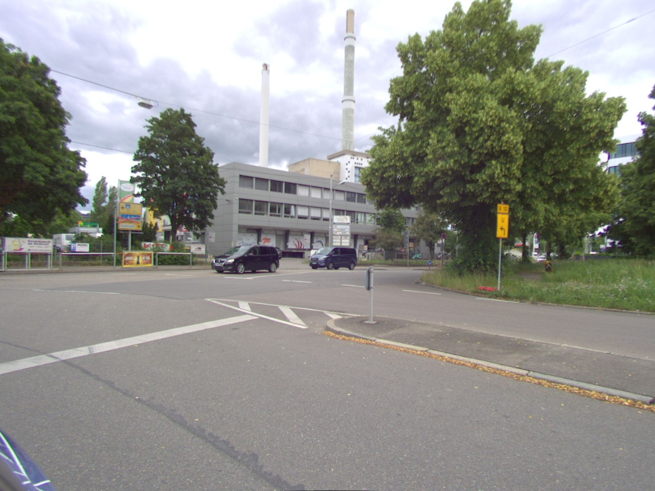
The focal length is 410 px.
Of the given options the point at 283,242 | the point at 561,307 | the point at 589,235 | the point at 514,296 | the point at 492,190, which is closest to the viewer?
the point at 561,307

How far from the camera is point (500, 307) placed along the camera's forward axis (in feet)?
38.9

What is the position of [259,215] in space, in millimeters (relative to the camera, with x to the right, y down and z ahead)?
(-10003, -4371, 60410)

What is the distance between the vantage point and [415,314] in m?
9.81

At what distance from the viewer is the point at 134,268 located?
2405cm

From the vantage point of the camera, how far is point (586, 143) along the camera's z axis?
15.5 metres

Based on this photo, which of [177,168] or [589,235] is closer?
[177,168]

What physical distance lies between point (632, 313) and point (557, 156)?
24.5 feet

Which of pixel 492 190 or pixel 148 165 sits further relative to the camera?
pixel 148 165

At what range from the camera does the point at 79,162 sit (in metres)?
26.9

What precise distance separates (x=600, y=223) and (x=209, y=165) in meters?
42.3

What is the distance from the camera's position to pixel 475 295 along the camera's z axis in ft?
52.2

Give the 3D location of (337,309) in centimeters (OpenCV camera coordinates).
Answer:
(25, 155, 1021)

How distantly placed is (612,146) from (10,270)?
94.8ft

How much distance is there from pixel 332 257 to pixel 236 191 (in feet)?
82.6

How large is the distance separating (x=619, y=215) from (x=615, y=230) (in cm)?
216

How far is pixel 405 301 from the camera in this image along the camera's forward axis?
1248 cm

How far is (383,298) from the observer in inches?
516

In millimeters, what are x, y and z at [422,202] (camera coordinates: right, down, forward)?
(5406, -2385, 23234)

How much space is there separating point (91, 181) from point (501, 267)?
958 inches

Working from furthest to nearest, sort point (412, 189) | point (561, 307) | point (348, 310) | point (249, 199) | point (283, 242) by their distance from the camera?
point (283, 242)
point (249, 199)
point (412, 189)
point (561, 307)
point (348, 310)

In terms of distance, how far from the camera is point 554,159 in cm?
1649

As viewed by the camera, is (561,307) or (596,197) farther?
(596,197)
